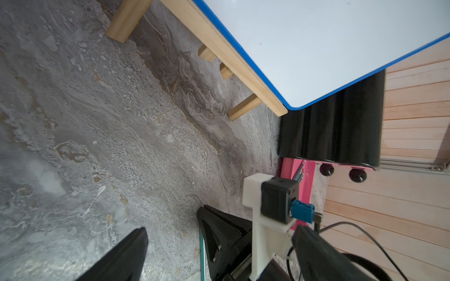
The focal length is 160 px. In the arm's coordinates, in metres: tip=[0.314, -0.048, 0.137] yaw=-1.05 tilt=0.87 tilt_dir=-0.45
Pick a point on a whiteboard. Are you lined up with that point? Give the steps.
Whiteboard: at (313, 46)
Spot straight below the gripper: (146, 187)
Gap right in the image ≈ 0.102 m
Gap up in the image ≈ 0.135 m
Image right, in the arm's axes = (cos(yaw), sin(yaw)) = (cos(-1.05), sin(-1.05)) = (0.498, -0.867)
Image up, in the arm's axes = (-sin(yaw), cos(yaw)) = (0.867, 0.498)
Move = gap right * image right + gap up * image up = 0.102 * (0.498, -0.867) + 0.135 * (0.867, 0.498) = (0.168, -0.021) m
New position = tip + move = (0.314, -0.048) + (0.168, -0.021) = (0.482, -0.069) m
Length of the move = sqrt(0.168^2 + (-0.021)^2) = 0.169 m
Lined up (within 0.02 m)? 0.169 >= 0.02, so no
